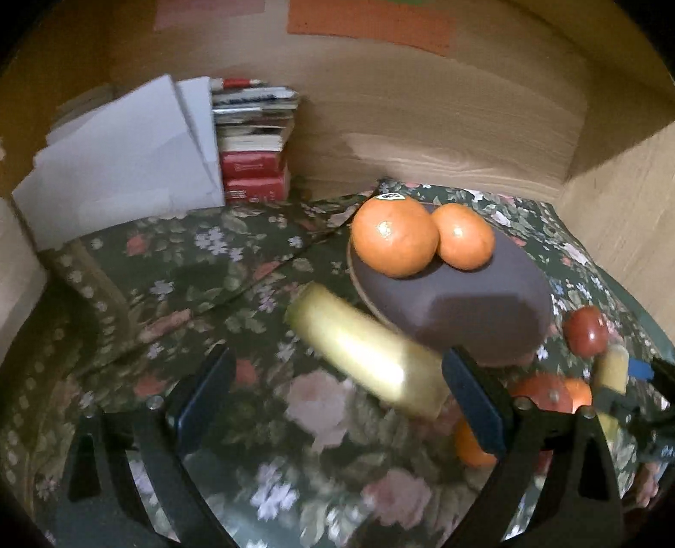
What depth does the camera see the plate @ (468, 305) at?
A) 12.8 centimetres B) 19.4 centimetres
B
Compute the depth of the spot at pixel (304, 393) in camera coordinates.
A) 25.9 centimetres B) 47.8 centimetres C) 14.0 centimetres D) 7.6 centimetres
C
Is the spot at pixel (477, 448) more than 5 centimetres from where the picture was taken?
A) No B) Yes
B
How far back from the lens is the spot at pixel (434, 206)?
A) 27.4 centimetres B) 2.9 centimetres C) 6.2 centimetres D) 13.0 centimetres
A
